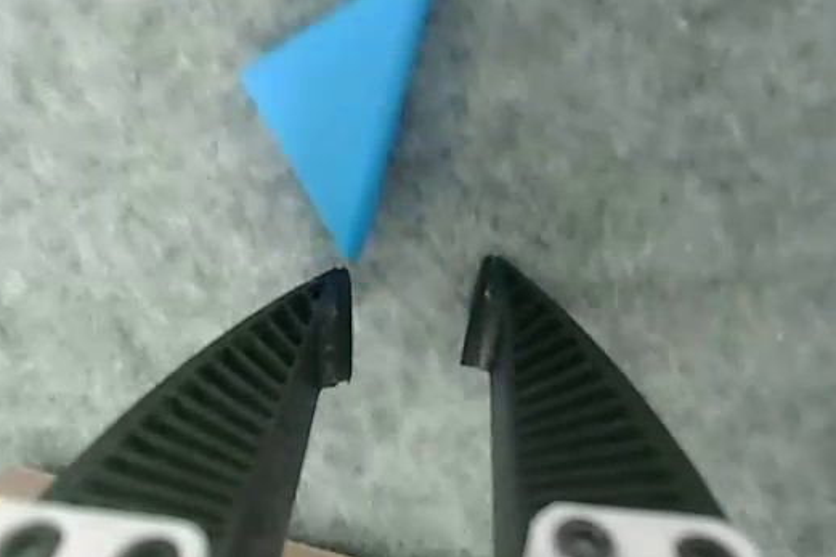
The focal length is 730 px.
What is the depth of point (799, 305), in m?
0.11
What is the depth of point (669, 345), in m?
0.12
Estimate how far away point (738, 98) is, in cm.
10.6
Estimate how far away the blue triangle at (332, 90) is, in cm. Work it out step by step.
Real size ~ 2.5 cm
Endpoints: (246, 67), (404, 110)
Size in pixels = sqrt((404 - 246)**2 + (110 - 67)**2) = 164 px
Distance from the camera = focal length * real size / size in pixels = 730 * 2.5 / 164 = 11.1 cm
